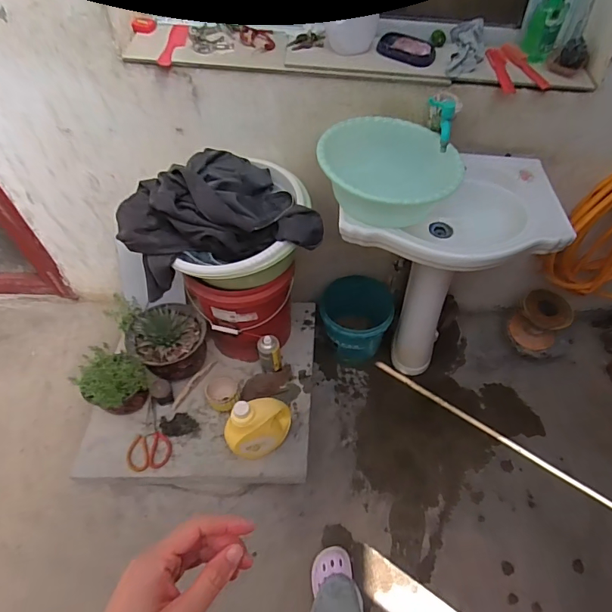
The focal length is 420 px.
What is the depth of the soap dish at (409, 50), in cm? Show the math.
Edges: (378, 40), (435, 58)
Real size ≈ 15.3 cm
Size in pixels = √((435 − 378)² + (58 − 40)²) = 60 px
Distance = focal length × real size ÷ size in pixels = 420 × 15.3 ÷ 60 = 107.1 cm
